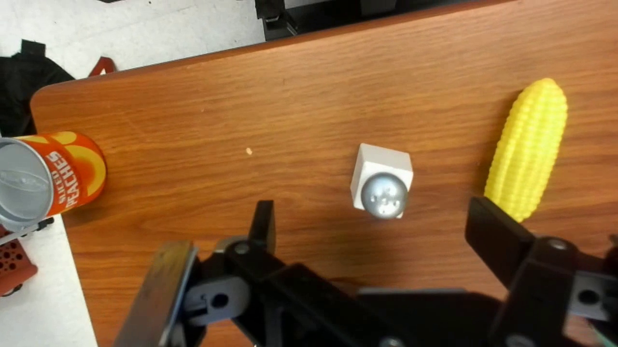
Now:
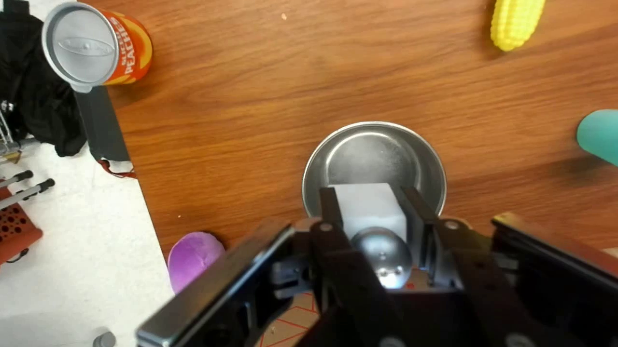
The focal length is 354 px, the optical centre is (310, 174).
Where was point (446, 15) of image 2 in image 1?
[433, 169]
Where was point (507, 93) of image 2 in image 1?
hidden
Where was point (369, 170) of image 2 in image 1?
hidden
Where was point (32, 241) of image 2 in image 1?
[26, 277]
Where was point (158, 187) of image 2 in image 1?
[105, 312]
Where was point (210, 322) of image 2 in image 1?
on the gripper
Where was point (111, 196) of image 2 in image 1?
hidden
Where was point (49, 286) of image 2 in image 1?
[39, 325]
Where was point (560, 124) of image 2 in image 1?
hidden
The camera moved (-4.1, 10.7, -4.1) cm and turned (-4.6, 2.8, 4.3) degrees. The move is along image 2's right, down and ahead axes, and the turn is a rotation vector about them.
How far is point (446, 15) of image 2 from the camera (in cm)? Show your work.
Match in image 1: (433, 169)
Lens distortion: small
Without the rotation = (433, 169) rotated by (4.6, -2.8, -4.3) degrees = (413, 132)
Parallax in y = 132 - 15 = 117 px
Pixels from centre = 132 - 174 = -42 px
Depth = (focal length * move down - pixels from centre * move ahead) / parallax = (354 * 10.7 - (-42) * (-4.1)) / 117 = (3787.8 - 172.2) / 117 = 3615.6 / 117 = 30.9 cm
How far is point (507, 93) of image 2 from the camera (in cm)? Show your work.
Match in image 1: hidden, so can't triangulate
Estimated depth: about 32.1 cm
